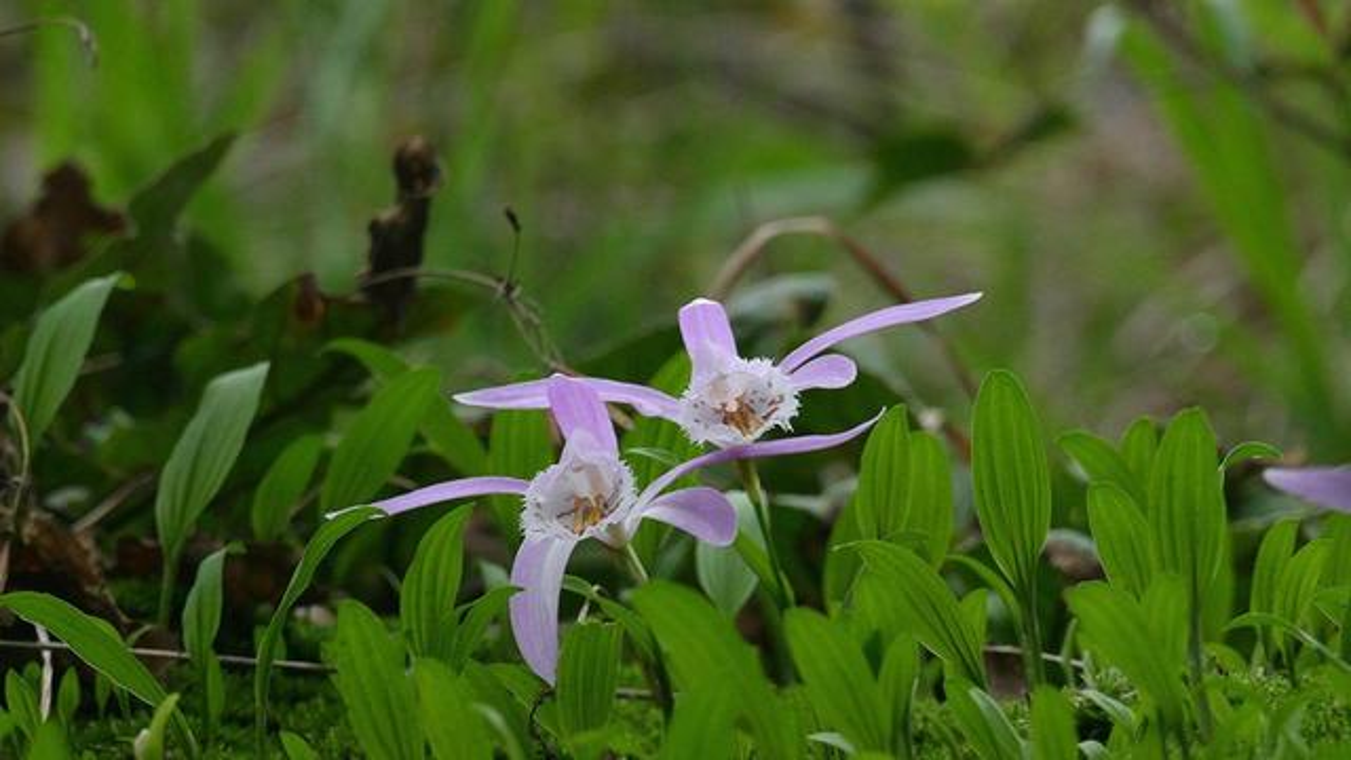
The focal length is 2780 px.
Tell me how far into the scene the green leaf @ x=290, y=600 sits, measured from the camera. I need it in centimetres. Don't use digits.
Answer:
Forty-four centimetres.
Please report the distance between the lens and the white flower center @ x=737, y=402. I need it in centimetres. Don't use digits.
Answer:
Forty-four centimetres.
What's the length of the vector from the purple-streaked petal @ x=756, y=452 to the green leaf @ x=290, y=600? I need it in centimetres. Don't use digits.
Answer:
Eight centimetres.
